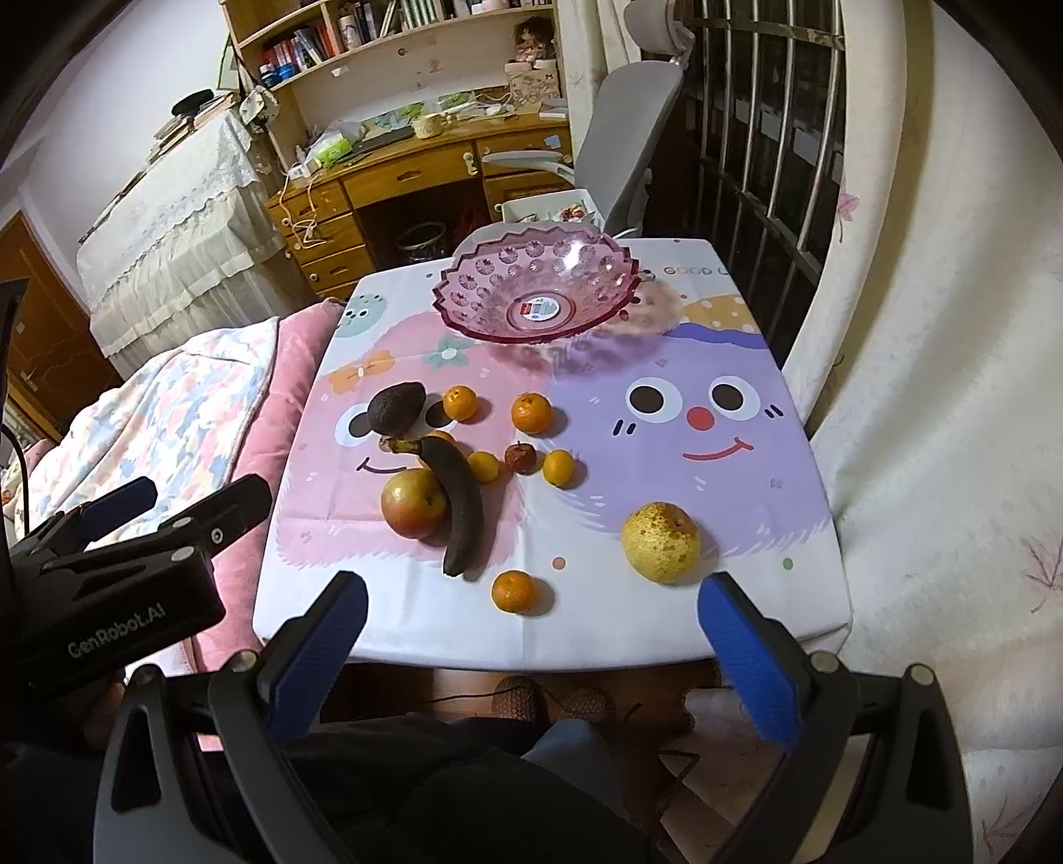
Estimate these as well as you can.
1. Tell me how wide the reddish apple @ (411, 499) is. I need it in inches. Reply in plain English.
In reality, the reddish apple @ (411, 499) is 2.5 inches wide.
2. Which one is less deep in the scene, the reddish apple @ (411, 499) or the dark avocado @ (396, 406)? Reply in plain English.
Weighing the reddish apple @ (411, 499) against the dark avocado @ (396, 406) for camera distance, the nearer is the reddish apple.
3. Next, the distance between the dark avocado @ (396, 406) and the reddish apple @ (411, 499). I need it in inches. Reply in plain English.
The straight-line distance between the dark avocado @ (396, 406) and the reddish apple @ (411, 499) is 5.1 inches.
